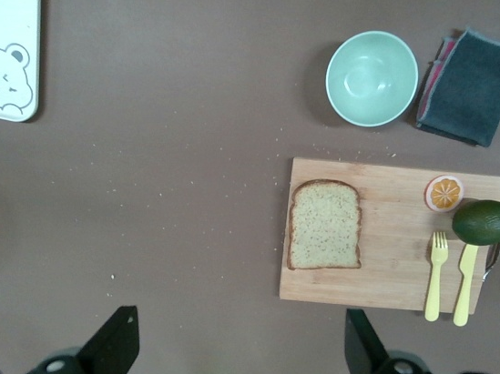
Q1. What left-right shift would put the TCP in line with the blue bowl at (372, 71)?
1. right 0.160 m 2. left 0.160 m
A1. 1

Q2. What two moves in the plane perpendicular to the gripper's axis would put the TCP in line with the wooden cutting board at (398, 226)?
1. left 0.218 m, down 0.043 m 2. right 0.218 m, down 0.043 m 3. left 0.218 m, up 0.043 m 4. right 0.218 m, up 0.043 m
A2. 2

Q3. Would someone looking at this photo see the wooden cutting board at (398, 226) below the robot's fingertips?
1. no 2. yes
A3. 1

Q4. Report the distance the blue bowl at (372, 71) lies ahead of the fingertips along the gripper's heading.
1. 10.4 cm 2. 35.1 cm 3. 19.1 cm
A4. 2

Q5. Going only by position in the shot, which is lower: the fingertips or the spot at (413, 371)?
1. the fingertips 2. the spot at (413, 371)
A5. 2

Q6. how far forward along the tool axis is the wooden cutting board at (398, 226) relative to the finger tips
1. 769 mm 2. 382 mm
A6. 2

